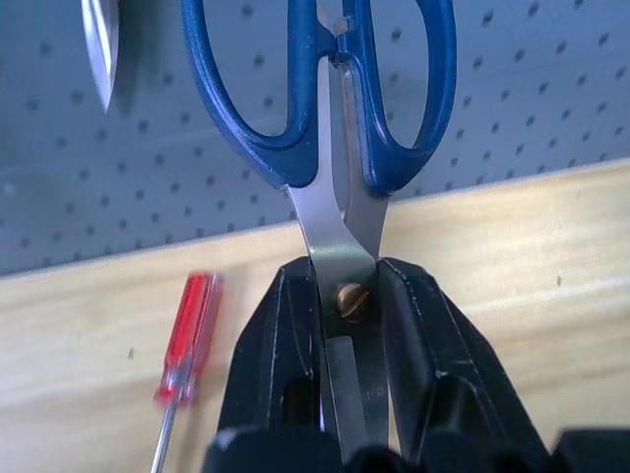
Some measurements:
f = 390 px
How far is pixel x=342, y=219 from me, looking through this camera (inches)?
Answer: 3.9 inches.
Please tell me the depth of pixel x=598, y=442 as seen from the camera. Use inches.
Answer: 1.9 inches.
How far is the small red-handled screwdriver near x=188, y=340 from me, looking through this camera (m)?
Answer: 0.240 metres.
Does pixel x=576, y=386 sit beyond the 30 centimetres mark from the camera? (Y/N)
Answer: N.
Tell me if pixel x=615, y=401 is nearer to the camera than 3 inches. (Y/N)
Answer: N.
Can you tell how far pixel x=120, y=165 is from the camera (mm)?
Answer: 245 millimetres.
